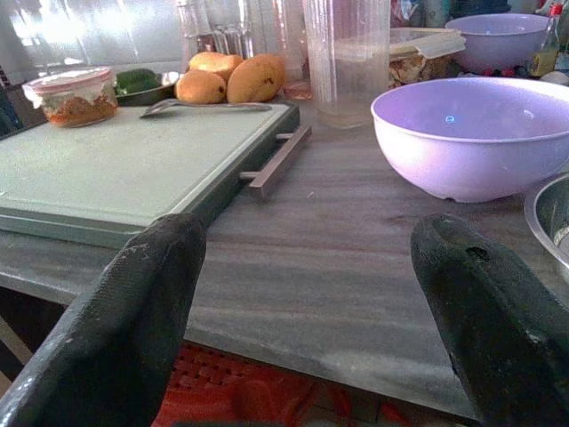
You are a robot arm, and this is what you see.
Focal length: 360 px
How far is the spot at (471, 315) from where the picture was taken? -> approximately 2.7 inches
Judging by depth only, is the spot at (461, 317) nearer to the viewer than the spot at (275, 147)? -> yes
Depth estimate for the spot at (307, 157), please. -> approximately 14.2 inches
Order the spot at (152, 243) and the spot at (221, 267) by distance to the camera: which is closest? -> the spot at (152, 243)
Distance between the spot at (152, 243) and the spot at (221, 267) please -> approximately 6.6 inches
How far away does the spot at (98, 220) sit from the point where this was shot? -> approximately 10.6 inches
